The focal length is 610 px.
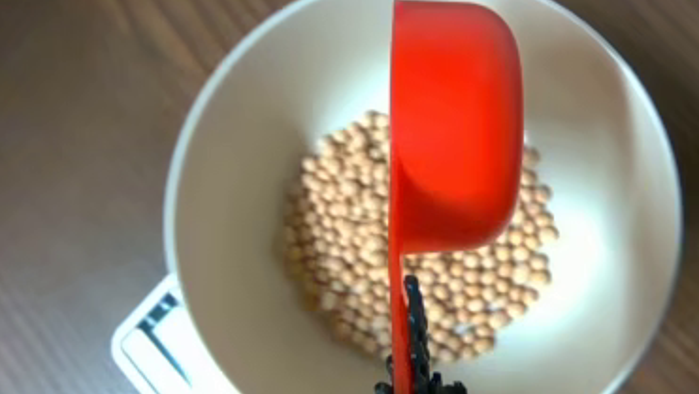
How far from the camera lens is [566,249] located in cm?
24.2

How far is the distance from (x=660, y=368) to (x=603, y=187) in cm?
10.6

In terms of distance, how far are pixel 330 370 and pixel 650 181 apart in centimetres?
13.5

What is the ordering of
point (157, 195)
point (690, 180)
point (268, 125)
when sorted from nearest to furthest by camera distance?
point (268, 125) → point (690, 180) → point (157, 195)

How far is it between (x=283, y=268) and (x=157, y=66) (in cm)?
14.6

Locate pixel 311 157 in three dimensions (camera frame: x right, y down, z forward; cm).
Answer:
(-1.6, -1.7, 26.7)

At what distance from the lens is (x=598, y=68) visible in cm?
20.2

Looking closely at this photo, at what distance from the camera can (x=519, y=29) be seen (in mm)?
214

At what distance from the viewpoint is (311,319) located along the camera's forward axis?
254 mm

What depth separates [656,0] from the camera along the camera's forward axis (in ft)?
0.979

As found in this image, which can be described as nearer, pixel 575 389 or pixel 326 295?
pixel 575 389

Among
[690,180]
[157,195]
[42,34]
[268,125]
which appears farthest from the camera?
[42,34]

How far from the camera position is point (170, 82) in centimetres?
33.5

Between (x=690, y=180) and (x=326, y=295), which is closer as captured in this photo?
(x=326, y=295)

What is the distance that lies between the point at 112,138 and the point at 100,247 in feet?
0.190

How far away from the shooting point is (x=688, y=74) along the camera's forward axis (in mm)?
289

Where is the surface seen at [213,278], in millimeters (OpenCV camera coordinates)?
(-48, 29, 223)

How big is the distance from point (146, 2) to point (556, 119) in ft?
0.763

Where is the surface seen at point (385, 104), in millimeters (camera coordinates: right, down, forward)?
(16, -39, 264)

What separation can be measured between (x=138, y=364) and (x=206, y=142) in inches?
5.31

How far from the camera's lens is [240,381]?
0.200 metres

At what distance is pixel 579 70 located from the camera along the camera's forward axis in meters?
0.210

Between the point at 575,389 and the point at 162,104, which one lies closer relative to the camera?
the point at 575,389
